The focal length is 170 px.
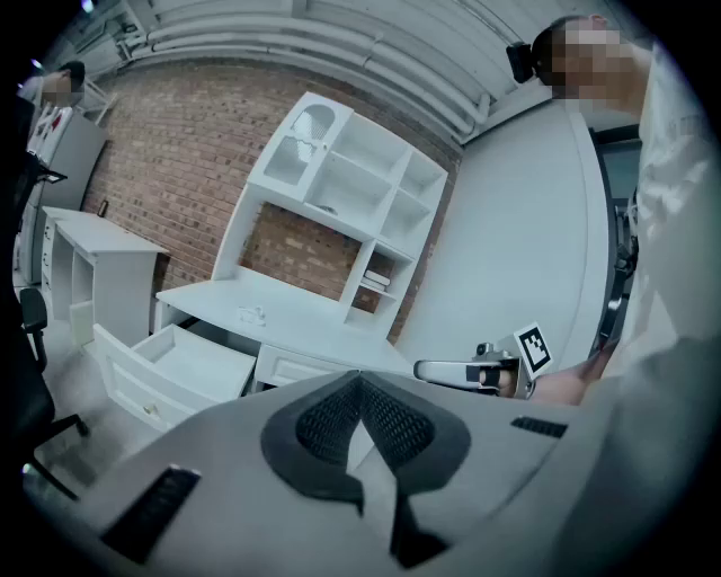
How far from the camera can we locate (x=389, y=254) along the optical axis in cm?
105.4

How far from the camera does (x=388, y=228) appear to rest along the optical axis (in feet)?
3.717

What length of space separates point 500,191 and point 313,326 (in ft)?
4.770

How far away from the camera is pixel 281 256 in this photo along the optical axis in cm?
104.6

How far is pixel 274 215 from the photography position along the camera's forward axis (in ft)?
3.256

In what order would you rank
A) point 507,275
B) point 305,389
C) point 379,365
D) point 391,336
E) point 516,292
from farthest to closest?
point 391,336, point 507,275, point 516,292, point 379,365, point 305,389

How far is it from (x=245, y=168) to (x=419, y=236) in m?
1.244

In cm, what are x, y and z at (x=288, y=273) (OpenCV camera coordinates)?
(-45.8, -8.8, 107.7)

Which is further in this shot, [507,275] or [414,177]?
[414,177]

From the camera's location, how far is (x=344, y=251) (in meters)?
1.156

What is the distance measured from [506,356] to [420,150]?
5.444ft

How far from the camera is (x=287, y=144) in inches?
26.50

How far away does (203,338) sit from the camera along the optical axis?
0.463m

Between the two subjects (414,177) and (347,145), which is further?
(414,177)

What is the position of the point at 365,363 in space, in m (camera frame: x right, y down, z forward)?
(0.026, 0.276, 0.577)

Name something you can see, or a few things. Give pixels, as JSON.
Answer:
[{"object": "drawer", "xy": [180, 354]}]

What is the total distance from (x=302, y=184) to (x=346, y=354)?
78.5cm

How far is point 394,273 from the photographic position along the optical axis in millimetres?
1126
